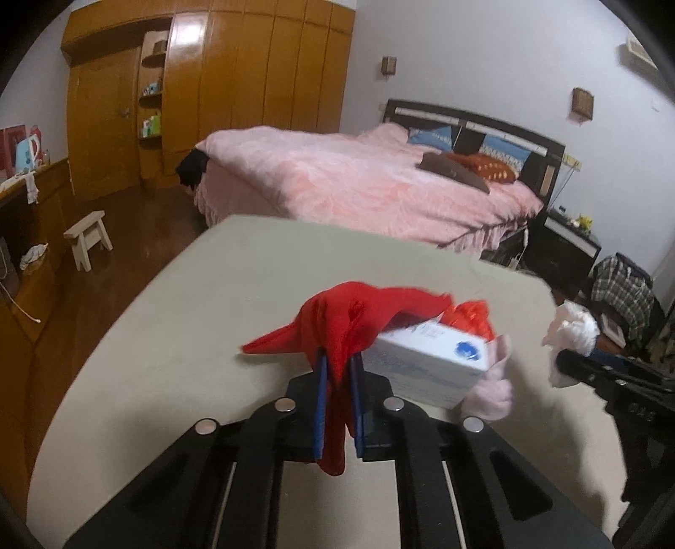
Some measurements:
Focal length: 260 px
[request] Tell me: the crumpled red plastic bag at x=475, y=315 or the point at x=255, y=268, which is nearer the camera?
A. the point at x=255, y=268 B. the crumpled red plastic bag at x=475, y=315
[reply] B
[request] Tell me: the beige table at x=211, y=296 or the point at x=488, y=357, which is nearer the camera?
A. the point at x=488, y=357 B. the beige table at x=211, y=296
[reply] A
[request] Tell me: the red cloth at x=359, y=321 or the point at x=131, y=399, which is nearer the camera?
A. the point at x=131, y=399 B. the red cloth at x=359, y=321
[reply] B
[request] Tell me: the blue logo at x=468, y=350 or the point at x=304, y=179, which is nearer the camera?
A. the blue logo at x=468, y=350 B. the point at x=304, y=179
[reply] A
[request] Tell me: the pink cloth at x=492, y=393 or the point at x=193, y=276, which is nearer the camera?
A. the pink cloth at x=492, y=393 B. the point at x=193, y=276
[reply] A
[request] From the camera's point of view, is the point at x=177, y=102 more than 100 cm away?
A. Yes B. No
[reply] A
